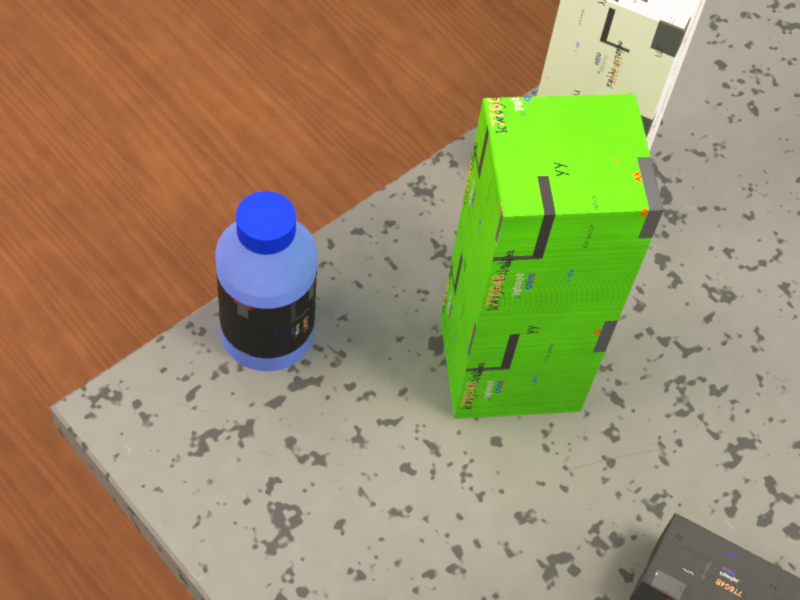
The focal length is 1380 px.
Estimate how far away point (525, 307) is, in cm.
66.8
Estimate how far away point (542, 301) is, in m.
0.665
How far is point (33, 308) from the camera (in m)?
1.547
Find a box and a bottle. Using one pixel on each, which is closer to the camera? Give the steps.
Box: at (545, 250), depth ~ 62.6 cm
Bottle: at (266, 284), depth ~ 70.3 cm
Compare the depths: 62.6 < 70.3
Closer: box
